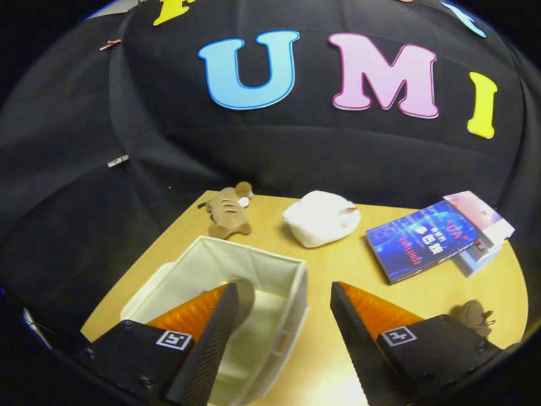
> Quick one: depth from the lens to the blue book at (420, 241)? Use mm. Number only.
380
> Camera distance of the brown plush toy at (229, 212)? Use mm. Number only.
568
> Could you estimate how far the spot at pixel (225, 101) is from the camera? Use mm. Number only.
605
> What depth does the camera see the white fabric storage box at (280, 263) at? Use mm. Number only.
301
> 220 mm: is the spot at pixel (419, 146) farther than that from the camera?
Yep
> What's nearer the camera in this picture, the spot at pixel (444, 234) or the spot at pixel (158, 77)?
spot at pixel (444, 234)
